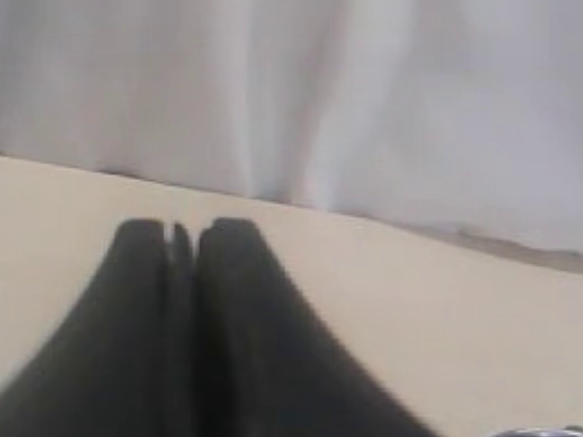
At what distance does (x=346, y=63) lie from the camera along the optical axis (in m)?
0.663

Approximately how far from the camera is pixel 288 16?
2.155 feet

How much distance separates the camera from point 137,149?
707 mm

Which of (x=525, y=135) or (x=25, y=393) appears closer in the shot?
(x=25, y=393)

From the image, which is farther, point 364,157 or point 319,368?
point 364,157

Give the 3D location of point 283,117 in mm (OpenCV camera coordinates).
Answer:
(-5, -63, 691)

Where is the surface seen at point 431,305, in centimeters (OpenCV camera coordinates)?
(7.7, 4.7, 63.6)

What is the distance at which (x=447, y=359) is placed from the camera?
0.590 metres

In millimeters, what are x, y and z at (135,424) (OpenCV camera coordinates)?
(-11, 14, 77)

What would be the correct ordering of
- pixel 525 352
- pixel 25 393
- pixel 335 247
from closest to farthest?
pixel 25 393 → pixel 525 352 → pixel 335 247

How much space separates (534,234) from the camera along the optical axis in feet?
2.315

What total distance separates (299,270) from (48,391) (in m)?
0.566

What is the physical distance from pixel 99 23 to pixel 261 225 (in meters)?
0.160

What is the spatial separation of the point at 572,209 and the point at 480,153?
0.064 meters

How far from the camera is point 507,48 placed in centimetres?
65.8

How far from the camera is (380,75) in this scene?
0.669m

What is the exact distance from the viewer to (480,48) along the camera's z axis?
660 mm

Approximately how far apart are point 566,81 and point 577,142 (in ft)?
0.127

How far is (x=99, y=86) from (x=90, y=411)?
0.628 metres

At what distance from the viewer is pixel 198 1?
2.157 ft

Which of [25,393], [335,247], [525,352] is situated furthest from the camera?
[335,247]

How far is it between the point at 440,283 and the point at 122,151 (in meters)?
0.215
